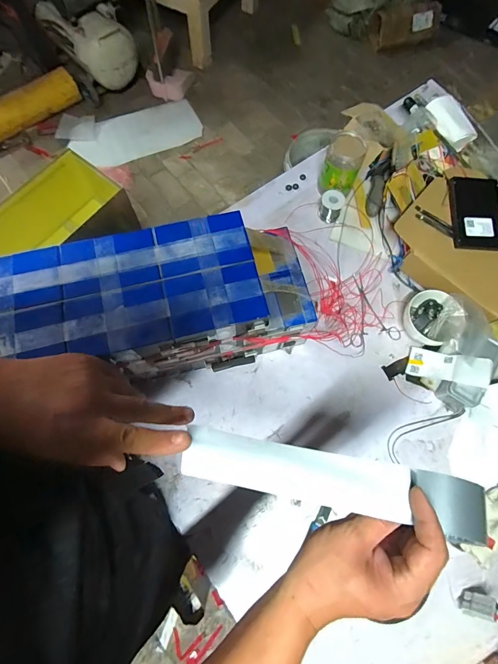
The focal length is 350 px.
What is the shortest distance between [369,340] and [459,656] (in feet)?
1.851

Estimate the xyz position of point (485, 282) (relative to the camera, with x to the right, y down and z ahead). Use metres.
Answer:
(0.477, -0.101, 0.710)

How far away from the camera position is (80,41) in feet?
5.220

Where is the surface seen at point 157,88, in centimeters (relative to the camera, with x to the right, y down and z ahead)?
(-47.6, -126.4, 182.2)

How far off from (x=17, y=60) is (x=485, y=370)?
2.620 m

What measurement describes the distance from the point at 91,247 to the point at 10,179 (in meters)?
1.677

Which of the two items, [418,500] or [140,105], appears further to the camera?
[140,105]

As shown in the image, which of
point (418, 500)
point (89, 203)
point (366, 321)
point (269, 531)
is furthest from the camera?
point (89, 203)

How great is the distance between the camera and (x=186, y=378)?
723mm

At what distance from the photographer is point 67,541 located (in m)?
0.298

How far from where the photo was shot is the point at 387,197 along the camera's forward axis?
807 millimetres

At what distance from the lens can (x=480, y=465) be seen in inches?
26.30

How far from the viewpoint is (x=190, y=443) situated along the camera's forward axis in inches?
11.65

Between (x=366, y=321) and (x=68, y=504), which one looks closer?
(x=68, y=504)

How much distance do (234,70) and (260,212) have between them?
1.534m

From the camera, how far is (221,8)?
218.4 cm

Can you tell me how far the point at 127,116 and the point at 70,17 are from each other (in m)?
0.419

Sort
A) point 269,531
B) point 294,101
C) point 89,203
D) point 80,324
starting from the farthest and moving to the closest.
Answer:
point 294,101 → point 89,203 → point 269,531 → point 80,324

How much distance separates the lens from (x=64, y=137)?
178.3 centimetres

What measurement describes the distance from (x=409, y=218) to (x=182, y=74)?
1682 mm

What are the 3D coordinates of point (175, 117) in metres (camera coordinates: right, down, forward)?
(-0.385, -1.119, 1.828)

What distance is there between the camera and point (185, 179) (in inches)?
67.63

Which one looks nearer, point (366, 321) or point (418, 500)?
point (418, 500)
